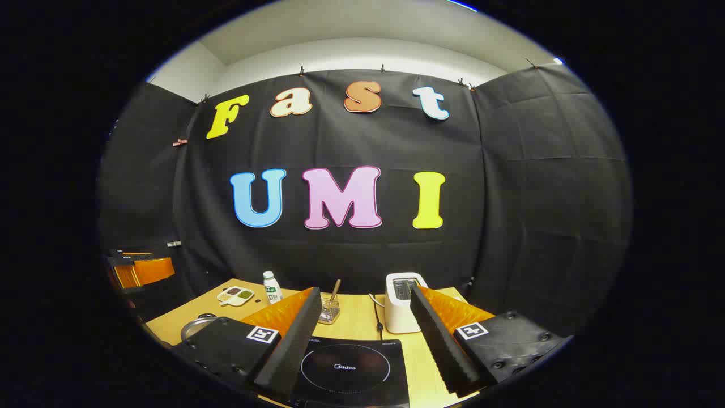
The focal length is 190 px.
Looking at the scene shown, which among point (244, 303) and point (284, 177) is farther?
point (284, 177)

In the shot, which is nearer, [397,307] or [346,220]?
[397,307]

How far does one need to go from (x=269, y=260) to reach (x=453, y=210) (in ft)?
3.493

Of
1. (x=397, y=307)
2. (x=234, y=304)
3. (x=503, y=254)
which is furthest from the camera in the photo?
(x=503, y=254)

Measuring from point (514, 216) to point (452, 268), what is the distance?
0.484 metres

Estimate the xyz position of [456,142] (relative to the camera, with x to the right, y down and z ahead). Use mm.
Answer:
(541, -437, 890)

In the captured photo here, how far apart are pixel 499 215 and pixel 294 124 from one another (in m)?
1.274

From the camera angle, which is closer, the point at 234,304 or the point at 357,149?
the point at 234,304

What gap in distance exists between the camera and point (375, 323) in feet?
1.702

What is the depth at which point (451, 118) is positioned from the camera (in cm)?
88.5

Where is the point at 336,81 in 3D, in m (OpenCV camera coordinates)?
(-0.165, -0.884, 0.841)

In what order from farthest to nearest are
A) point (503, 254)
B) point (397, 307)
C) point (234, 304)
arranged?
point (503, 254), point (234, 304), point (397, 307)

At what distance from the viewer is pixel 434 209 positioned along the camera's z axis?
0.899m

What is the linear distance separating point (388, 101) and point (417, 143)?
13.44 inches

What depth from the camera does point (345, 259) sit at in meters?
0.903

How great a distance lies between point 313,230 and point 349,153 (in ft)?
1.590

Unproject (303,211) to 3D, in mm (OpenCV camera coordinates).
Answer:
(-304, 13, 887)

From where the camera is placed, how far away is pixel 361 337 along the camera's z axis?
0.445 metres

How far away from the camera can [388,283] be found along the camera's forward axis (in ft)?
1.829

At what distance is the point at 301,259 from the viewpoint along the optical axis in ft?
2.939

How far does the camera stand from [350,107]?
0.862m

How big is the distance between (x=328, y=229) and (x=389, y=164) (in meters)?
0.483

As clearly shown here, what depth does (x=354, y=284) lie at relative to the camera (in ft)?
2.968
